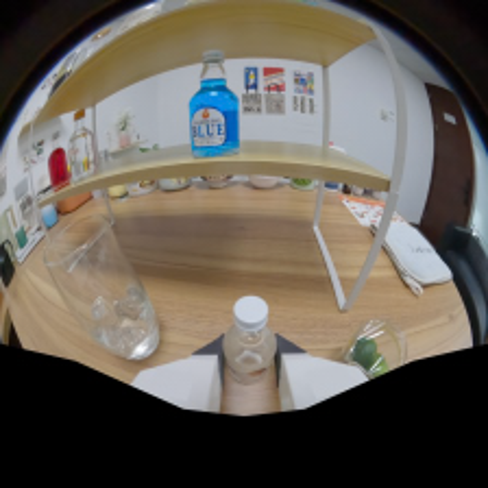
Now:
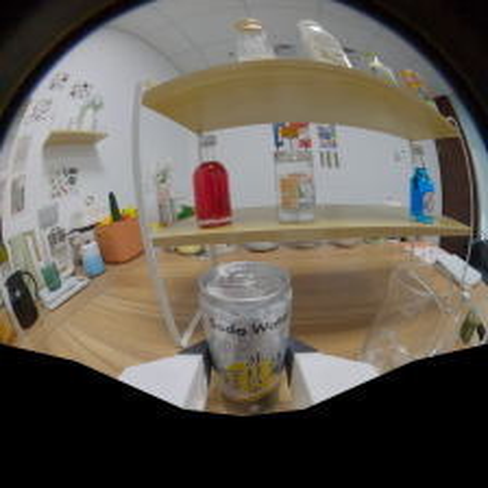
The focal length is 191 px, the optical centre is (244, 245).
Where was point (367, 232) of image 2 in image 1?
[98, 181]
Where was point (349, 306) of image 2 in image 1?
[191, 251]
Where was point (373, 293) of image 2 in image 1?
[234, 242]
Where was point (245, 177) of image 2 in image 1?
hidden
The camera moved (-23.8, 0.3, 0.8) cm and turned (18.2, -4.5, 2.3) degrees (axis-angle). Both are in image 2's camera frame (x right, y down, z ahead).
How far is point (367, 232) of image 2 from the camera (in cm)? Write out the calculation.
Match in image 1: (98, 181)
Lens distortion: too large to triangulate
Depth by eye ≈ 14.6 cm
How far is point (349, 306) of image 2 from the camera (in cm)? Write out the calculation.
Match in image 1: (191, 251)
Lens distortion: too large to triangulate
Depth by eye ≈ 27.7 cm
